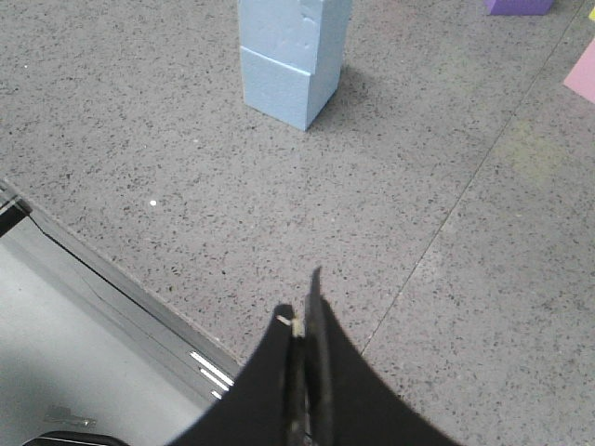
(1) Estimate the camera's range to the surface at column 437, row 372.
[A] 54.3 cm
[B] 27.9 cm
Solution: B
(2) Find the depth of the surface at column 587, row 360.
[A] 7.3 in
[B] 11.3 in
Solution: B
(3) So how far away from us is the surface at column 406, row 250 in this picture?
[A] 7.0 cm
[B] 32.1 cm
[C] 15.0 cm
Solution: B
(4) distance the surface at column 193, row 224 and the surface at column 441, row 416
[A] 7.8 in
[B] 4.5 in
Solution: A
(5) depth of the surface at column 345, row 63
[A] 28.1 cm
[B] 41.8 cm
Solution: B
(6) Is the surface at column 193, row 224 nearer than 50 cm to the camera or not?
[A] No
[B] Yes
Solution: B
